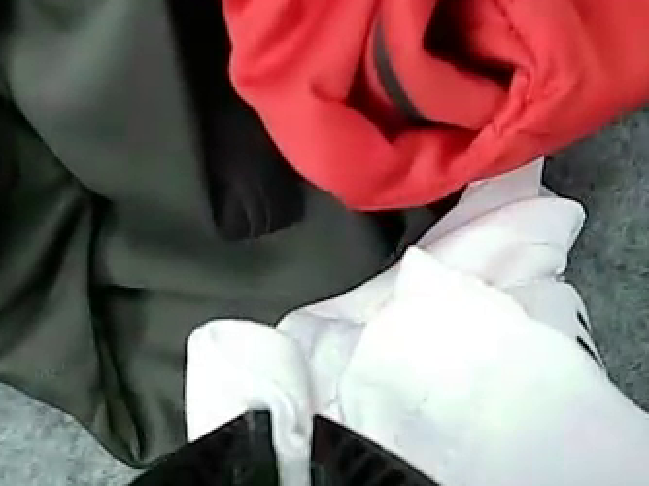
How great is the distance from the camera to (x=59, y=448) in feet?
0.802

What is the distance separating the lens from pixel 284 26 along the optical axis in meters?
0.146

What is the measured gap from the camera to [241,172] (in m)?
0.189

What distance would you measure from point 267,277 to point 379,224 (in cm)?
3.0

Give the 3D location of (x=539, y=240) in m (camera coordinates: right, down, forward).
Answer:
(0.053, -0.001, 0.218)

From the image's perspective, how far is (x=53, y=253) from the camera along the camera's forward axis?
0.708 ft

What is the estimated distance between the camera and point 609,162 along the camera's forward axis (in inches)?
9.24

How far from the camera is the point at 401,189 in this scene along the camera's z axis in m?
0.163

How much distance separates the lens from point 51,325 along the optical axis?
21.8 cm

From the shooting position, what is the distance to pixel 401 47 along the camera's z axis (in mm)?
144

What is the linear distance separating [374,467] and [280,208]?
92 millimetres

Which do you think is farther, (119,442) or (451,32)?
(119,442)

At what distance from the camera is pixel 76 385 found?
0.224 metres

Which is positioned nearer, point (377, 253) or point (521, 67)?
point (521, 67)

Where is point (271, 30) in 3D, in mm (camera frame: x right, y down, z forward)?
(-9, -34, 146)

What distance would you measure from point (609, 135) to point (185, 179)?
0.116 m

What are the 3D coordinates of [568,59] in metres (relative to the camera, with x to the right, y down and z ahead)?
(0.044, -0.033, 0.161)

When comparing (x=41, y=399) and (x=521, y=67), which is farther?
(x=41, y=399)

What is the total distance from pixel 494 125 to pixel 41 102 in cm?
9.0

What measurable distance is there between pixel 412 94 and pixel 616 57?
0.240ft

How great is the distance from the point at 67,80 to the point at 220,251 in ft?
0.188
